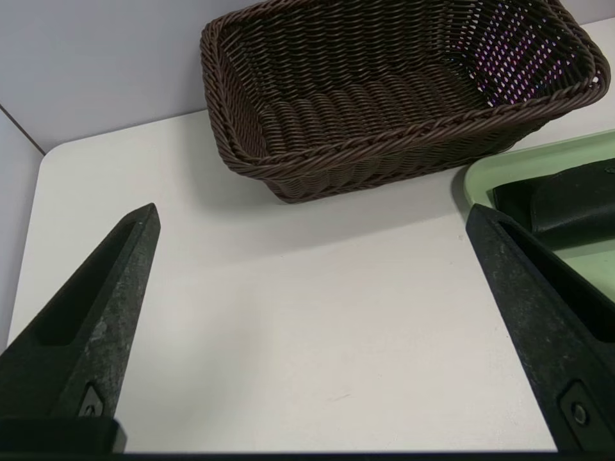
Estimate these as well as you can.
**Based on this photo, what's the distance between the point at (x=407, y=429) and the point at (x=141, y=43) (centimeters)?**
41.3

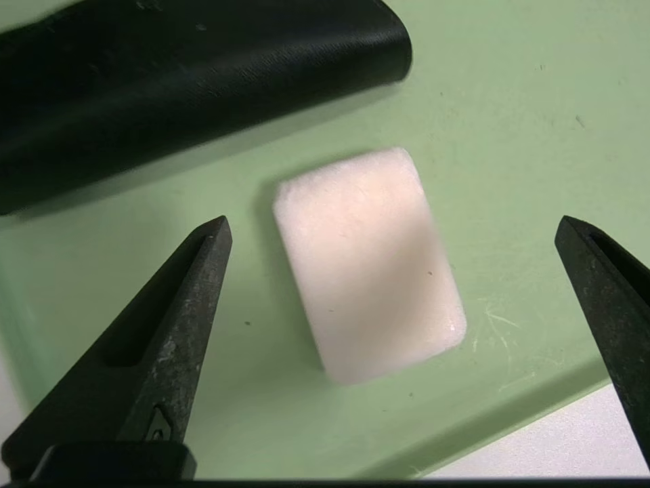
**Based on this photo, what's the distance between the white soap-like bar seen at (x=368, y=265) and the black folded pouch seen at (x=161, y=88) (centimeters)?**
10.1

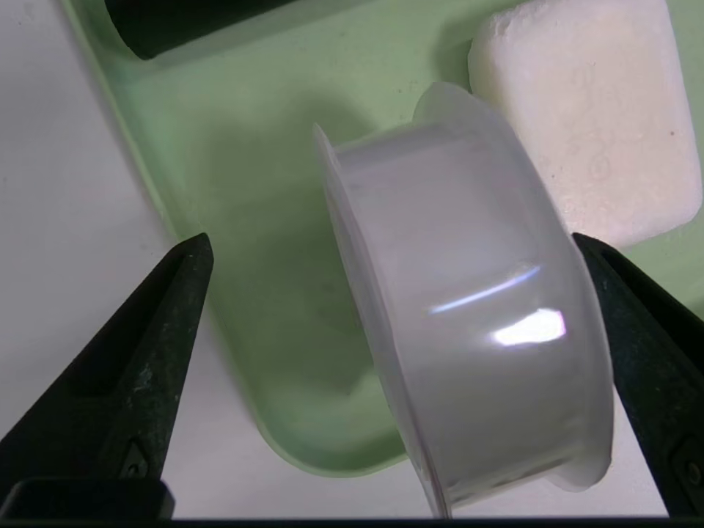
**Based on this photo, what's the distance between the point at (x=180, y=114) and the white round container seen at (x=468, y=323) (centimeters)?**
13.4

